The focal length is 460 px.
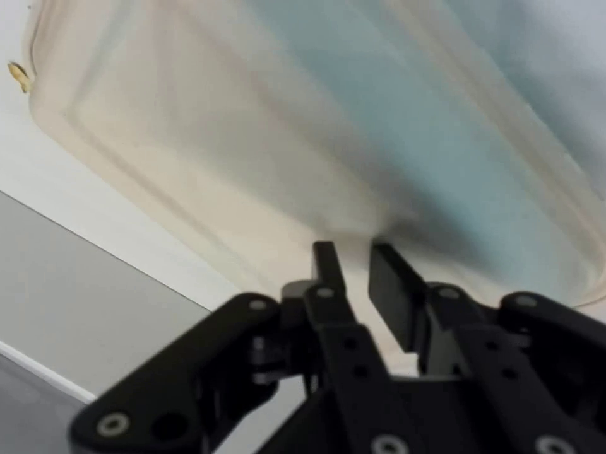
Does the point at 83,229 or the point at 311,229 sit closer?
the point at 311,229

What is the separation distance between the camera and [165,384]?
0.295 ft

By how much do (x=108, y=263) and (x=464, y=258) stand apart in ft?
0.961

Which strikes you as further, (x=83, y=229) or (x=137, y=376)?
(x=83, y=229)

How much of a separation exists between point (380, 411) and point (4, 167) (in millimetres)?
368

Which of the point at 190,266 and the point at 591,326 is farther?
the point at 190,266

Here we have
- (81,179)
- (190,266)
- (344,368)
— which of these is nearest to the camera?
(344,368)

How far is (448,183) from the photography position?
15.9cm

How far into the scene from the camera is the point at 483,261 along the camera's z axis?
0.575 ft

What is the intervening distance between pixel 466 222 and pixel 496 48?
0.227ft

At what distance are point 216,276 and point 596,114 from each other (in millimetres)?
251

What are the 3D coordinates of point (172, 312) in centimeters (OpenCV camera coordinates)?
(-10.7, 7.0, 36.9)

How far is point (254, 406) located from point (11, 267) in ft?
0.994

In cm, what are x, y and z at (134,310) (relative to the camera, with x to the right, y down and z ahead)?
(-13.3, 6.6, 35.6)

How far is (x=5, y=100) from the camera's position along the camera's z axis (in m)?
0.291

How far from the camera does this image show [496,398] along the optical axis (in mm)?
82

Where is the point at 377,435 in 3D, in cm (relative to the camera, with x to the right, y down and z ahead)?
(1.1, 3.2, 7.1)

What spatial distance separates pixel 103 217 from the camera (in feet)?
1.123

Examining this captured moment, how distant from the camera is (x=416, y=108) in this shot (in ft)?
0.483

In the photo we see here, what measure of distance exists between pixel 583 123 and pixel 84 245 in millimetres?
346

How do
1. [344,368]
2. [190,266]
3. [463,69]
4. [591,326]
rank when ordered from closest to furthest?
1. [344,368]
2. [591,326]
3. [463,69]
4. [190,266]

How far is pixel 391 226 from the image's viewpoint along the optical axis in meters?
0.172

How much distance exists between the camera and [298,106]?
14.9cm
